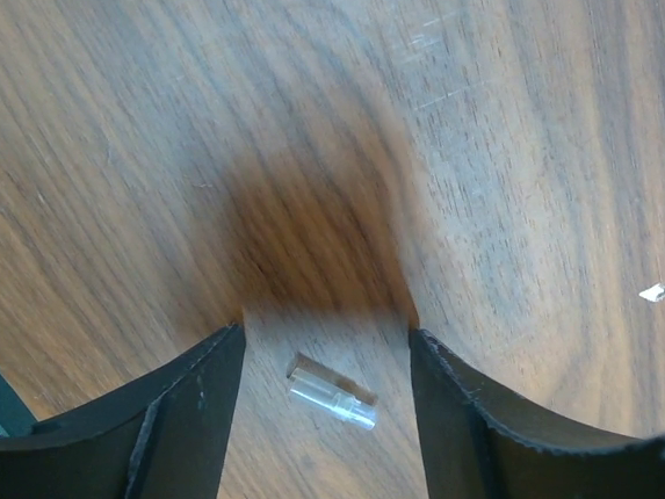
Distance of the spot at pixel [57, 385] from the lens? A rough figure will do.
16 cm
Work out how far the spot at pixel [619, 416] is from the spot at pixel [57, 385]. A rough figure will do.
20 cm
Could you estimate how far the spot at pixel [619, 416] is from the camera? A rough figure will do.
16 cm
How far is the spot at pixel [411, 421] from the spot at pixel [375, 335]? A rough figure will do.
4 cm
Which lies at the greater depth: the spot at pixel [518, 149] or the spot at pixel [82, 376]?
the spot at pixel [82, 376]
